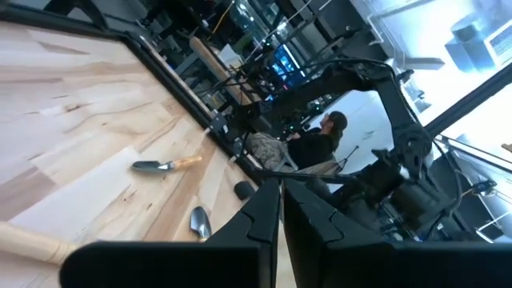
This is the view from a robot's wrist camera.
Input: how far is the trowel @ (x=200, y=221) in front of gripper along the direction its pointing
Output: 24.3 centimetres.
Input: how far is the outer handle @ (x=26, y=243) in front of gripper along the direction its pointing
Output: 5.6 centimetres.
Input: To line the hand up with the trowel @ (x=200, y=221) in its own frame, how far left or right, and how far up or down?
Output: 10.1 centimetres left and 19.2 centimetres down.
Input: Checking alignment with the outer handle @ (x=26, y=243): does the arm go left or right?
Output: Left.
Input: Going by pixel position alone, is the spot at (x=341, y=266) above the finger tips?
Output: No.
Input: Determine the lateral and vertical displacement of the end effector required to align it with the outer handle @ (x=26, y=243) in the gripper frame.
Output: 18.1 centimetres left and 7.6 centimetres down.
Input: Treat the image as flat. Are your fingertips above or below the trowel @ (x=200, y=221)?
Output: Above.
